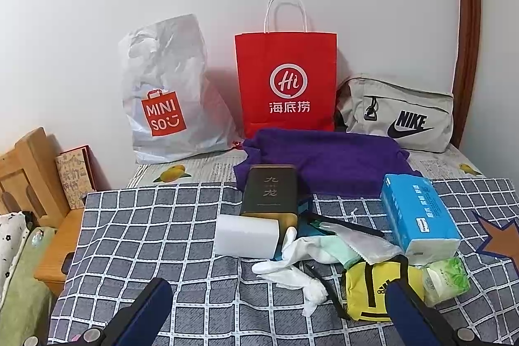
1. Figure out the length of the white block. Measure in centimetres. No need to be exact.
Approx. 8 cm
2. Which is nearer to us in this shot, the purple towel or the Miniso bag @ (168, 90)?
The Miniso bag
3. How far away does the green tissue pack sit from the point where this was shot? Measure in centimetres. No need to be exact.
Approx. 27 cm
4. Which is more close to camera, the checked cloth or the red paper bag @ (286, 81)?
The checked cloth
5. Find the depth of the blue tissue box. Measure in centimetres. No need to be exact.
Approx. 32 cm
